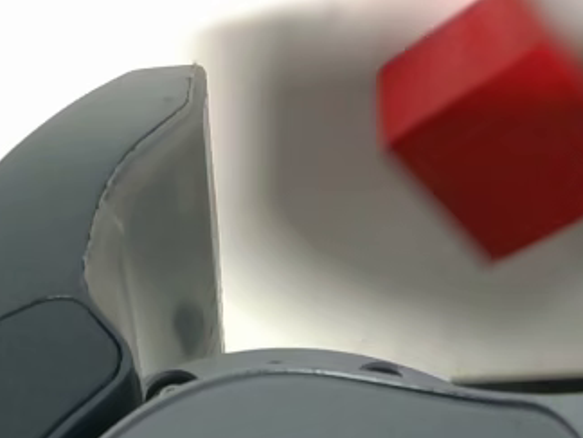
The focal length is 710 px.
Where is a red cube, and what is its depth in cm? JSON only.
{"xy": [510, 143], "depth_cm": 14.3}
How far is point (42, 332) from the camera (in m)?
0.071
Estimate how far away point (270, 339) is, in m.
0.236
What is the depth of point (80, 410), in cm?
6.4
